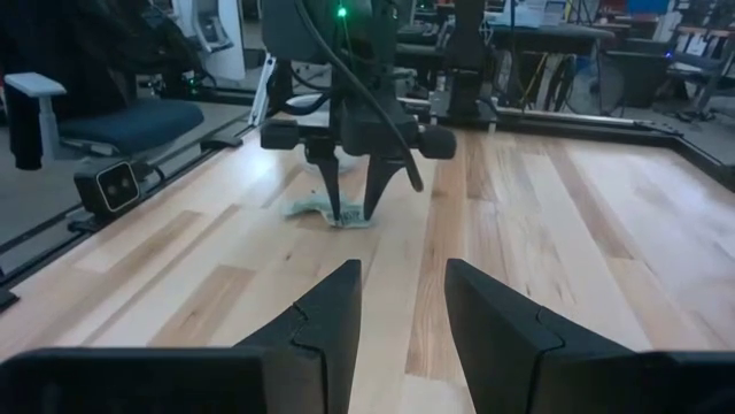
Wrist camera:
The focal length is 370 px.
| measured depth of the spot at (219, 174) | 0.488 m |
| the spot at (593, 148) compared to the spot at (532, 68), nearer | the spot at (593, 148) |
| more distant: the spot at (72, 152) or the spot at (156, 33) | the spot at (72, 152) |
